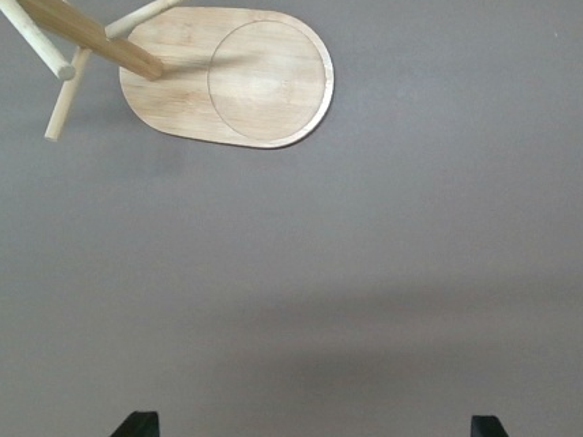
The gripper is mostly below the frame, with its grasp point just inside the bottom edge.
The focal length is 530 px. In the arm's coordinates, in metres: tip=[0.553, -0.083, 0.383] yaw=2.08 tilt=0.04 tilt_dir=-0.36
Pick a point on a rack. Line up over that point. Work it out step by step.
Rack: pixel (81, 26)
Where the gripper would land: (351, 242)
Error right in the picture ≈ -0.187 m
Error up in the picture ≈ 0.184 m
Picture right, in the arm's axes = (cos(yaw), sin(yaw)) = (cos(2.08), sin(2.08)) = (-0.487, 0.873)
Picture up, in the arm's axes = (-sin(yaw), cos(yaw)) = (-0.873, -0.487)
Move = error right × picture right + error up × picture up = -0.187 × (-0.487, 0.873) + 0.184 × (-0.873, -0.487) = (-0.070, -0.253) m
New position = tip + move = (0.553, -0.083) + (-0.070, -0.253) = (0.483, -0.336) m
Distance to move = √((-0.070)² + (-0.253)²) = 0.263 m
Lined up before the move (within 0.02 m)? 0.263 ≥ 0.02, so no
